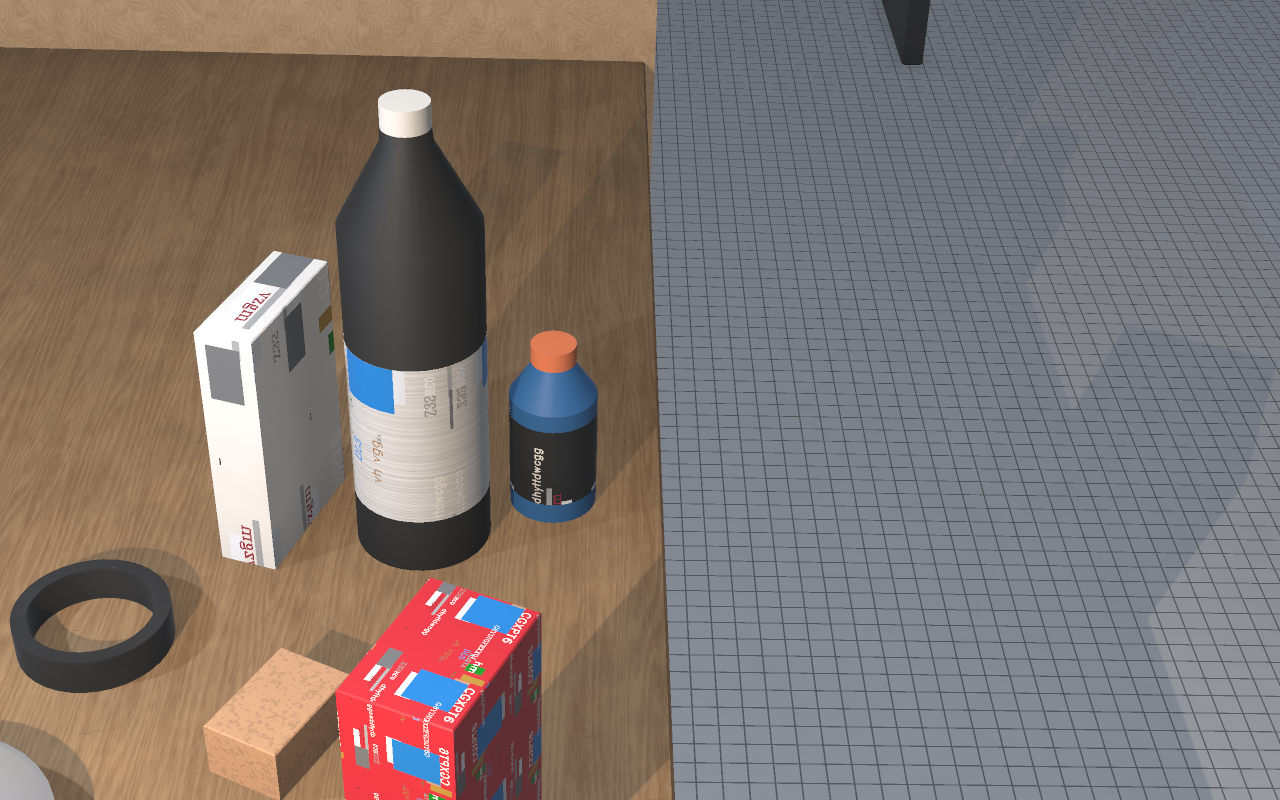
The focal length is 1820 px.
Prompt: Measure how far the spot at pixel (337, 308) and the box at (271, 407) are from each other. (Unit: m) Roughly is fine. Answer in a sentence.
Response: A string stretched from the spot at pixel (337, 308) to the box at (271, 407) would measure 0.33 meters.

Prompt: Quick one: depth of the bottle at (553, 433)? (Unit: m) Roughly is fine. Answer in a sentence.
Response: From the viewpoint of this photo, the bottle at (553, 433) is 1.18 meters away.

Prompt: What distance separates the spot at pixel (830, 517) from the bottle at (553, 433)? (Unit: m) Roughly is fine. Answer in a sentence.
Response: The spot at pixel (830, 517) and the bottle at (553, 433) sit about 1.11 meters from each other.

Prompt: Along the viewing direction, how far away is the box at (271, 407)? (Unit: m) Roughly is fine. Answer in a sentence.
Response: From the lens, the box at (271, 407) is about 1.11 meters away.

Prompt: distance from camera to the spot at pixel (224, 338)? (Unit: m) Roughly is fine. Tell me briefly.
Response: The spot at pixel (224, 338) sits 1.07 meters from the camera.

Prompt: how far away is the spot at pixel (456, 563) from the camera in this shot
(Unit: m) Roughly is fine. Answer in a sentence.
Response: The spot at pixel (456, 563) lies at roughly 1.18 meters from the camera.

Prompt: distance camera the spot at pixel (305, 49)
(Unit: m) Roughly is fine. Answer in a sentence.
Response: The camera's distance to the spot at pixel (305, 49) comes out to 1.82 meters.

